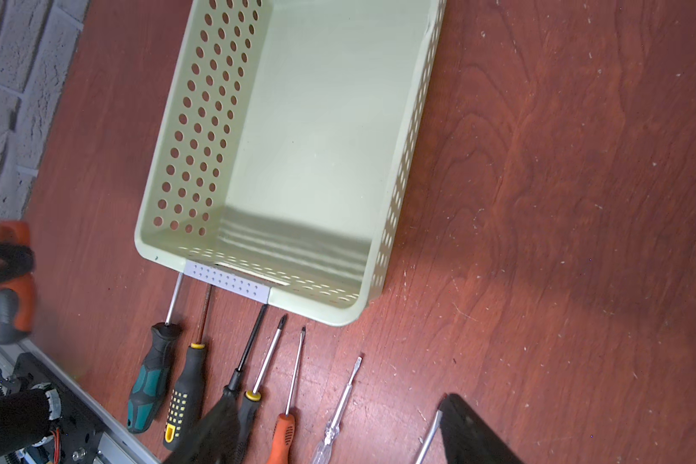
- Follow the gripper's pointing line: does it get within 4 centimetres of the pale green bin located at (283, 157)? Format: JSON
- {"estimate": false}
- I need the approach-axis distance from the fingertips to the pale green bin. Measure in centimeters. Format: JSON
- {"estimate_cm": 23.9}
